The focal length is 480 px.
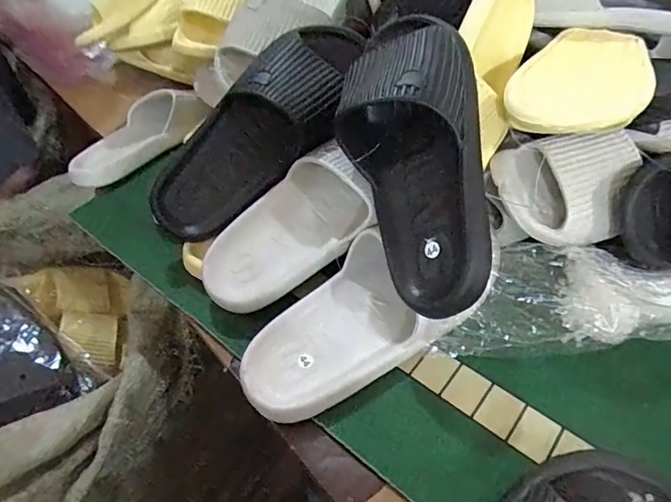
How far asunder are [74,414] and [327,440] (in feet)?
0.94

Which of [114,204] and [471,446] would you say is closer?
[471,446]

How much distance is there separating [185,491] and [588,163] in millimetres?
631

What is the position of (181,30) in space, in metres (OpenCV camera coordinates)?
(-0.189, -0.271, 0.585)

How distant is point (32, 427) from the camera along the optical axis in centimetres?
46.3

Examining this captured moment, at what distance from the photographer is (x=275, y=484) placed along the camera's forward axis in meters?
0.73

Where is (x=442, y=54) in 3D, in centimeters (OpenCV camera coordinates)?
(8.7, -16.0, 38.7)

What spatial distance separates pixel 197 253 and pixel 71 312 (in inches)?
14.25

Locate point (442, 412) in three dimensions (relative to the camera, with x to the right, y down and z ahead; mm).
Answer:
(90, 136, 402)

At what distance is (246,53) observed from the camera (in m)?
0.52

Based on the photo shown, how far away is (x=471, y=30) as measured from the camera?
43.9 centimetres

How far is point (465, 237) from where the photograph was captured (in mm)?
354

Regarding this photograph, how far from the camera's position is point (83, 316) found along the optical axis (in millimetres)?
748

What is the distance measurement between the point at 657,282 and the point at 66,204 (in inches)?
30.42

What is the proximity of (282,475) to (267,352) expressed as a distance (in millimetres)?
422

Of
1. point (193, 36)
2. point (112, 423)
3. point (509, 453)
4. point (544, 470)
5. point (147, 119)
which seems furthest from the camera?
point (147, 119)

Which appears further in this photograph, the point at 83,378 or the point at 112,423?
the point at 83,378

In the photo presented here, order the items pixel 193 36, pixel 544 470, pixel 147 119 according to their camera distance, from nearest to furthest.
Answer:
pixel 544 470 → pixel 193 36 → pixel 147 119

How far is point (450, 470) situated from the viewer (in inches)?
14.67

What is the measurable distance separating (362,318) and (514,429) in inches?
6.14

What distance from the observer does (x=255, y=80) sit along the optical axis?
0.47 metres

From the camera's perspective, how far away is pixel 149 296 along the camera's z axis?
2.136 ft

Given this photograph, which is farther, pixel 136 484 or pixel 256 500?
pixel 256 500
